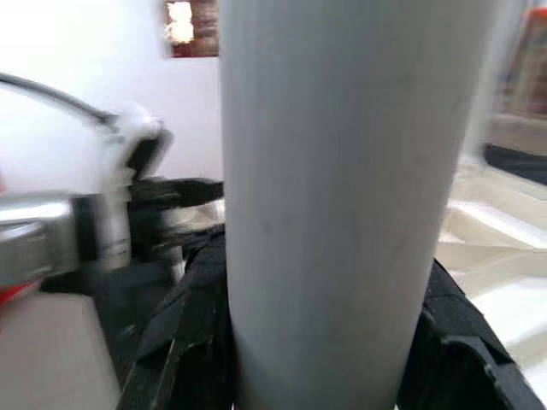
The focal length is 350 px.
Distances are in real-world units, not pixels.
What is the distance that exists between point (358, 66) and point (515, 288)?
393 millimetres

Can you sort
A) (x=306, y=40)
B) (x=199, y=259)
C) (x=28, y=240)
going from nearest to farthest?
(x=306, y=40)
(x=199, y=259)
(x=28, y=240)

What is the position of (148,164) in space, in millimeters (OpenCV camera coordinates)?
(-84, -25, 230)

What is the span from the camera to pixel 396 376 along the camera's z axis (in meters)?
0.062

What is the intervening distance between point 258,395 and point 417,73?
58mm

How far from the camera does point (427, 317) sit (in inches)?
2.38

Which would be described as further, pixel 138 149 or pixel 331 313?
pixel 138 149

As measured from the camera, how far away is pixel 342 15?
4.2 cm

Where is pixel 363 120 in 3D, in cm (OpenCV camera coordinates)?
(1.2, -1.1, 4.6)

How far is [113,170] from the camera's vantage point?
22.0 centimetres

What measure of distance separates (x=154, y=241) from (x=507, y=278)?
348mm

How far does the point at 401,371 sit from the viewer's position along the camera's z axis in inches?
2.49

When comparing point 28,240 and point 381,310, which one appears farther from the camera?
point 28,240

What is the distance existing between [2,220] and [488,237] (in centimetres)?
49.4

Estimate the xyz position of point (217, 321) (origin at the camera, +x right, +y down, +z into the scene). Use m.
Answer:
(-0.010, 0.021, 0.061)

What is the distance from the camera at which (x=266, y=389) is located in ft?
0.198

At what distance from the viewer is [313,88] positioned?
0.046 metres

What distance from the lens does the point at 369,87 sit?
4.5 centimetres

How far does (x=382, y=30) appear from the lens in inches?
1.65

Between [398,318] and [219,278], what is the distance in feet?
0.110

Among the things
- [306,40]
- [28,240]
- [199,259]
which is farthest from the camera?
[28,240]

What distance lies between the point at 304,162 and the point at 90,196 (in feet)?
0.748

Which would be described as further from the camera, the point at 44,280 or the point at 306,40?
the point at 44,280
